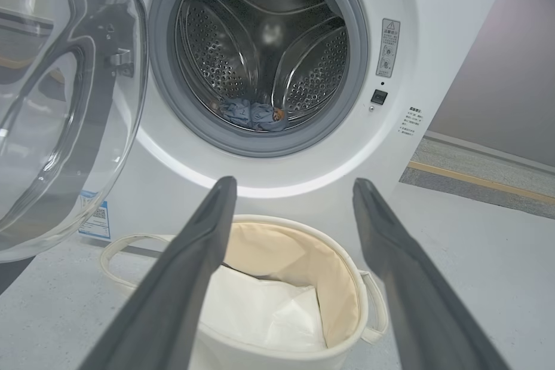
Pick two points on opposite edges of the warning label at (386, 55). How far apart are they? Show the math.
Real span: about 8.4 cm
Edge pixels: (384, 77), (391, 20)
Span in pixels = sqrt((391 - 384)^2 + (77 - 20)^2) = 57 px
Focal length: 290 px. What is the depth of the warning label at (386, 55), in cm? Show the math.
Depth = focal length * real span / span in pixels = 290 * 8.4 / 57 = 42.7 cm
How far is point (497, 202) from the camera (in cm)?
132.4
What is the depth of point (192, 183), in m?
0.545
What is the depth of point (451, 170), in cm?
129.0
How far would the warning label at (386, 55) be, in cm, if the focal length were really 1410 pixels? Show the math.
Depth = focal length * real span / span in pixels = 1410 * 8.4 / 57 = 207.8 cm
